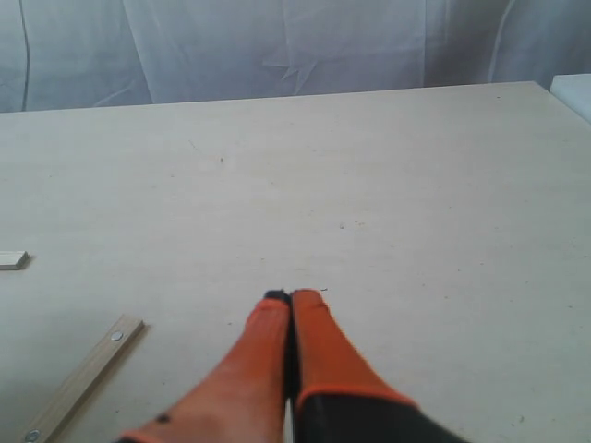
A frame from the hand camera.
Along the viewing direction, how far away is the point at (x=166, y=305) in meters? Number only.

0.355

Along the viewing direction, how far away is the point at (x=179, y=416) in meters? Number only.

0.064

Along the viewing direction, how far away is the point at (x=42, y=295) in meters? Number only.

0.371

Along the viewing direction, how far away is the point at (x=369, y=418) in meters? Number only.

0.065

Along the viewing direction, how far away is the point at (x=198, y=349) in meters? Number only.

0.320

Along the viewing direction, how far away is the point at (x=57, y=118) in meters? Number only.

0.656

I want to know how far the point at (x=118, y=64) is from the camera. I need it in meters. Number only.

0.752

